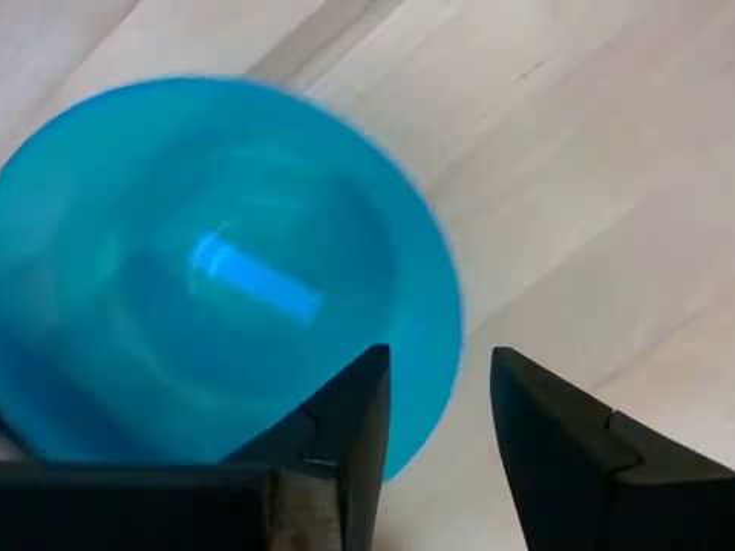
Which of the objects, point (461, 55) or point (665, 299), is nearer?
point (461, 55)

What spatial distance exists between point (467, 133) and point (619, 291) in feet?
0.25

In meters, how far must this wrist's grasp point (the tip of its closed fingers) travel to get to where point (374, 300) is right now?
0.06

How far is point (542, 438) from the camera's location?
2.96 inches

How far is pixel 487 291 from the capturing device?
167 millimetres

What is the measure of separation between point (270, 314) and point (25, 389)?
8.2 cm

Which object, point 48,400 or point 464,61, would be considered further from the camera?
point 48,400

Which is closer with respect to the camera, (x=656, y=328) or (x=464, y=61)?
(x=464, y=61)

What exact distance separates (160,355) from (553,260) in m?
0.14

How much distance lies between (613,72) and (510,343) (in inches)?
3.64

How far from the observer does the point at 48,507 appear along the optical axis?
37mm

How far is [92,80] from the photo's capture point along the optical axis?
0.15 meters

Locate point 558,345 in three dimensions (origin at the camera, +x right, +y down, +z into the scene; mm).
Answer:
(68, 25, 172)

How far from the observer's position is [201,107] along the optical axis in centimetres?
14.6

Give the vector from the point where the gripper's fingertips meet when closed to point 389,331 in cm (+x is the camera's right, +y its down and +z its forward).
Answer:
(-0.8, -0.1, 6.1)

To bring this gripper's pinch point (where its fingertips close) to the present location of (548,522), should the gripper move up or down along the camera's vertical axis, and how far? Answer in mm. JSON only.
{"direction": "down", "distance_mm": 18}

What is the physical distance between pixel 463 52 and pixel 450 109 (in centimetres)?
1.6

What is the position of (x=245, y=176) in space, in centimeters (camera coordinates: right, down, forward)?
(-3.7, -3.0, 15.5)

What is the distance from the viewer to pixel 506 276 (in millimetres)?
165

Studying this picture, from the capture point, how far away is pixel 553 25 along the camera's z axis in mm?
143

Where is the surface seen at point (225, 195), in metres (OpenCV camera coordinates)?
(-0.044, -0.025, 0.157)

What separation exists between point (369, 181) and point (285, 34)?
0.159 feet

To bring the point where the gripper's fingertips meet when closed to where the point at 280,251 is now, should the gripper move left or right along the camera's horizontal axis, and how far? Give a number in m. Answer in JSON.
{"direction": "left", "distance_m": 0.044}

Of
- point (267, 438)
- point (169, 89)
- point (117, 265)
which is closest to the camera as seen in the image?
point (267, 438)

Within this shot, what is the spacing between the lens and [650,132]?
151mm

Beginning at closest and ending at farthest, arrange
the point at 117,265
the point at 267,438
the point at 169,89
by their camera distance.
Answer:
the point at 267,438 < the point at 169,89 < the point at 117,265

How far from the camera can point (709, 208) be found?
6.20 inches
